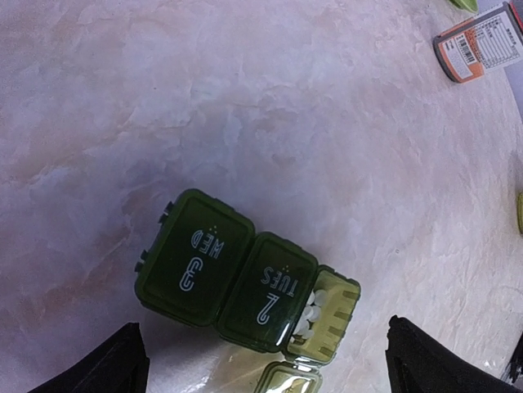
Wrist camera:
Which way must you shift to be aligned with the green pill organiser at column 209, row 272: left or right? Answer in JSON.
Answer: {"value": "left"}
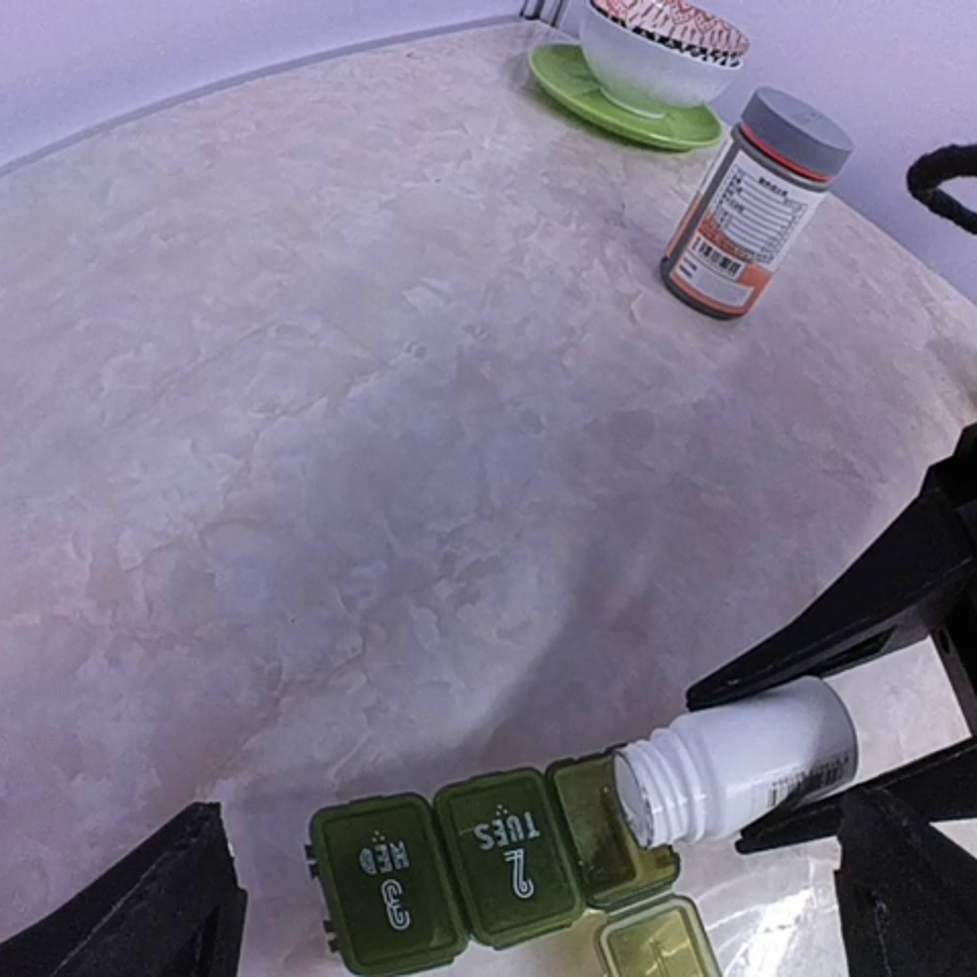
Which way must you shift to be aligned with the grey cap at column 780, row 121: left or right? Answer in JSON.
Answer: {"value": "right"}
